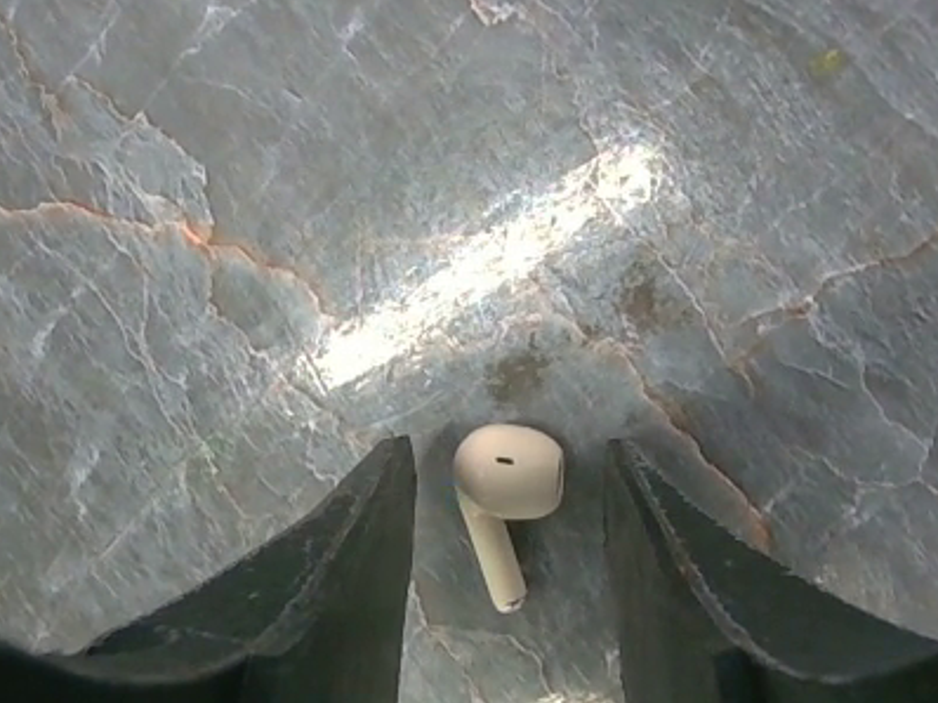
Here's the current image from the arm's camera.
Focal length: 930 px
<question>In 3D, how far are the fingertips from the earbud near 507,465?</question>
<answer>0.4 cm.</answer>
